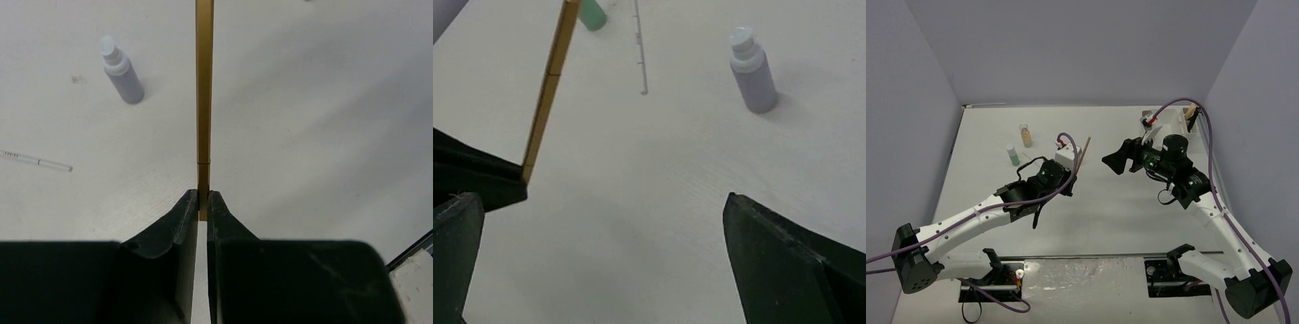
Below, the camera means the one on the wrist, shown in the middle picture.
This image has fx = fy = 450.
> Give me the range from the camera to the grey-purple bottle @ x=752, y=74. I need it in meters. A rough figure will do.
~0.38 m.
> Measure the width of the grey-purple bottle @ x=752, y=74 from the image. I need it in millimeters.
~29 mm.
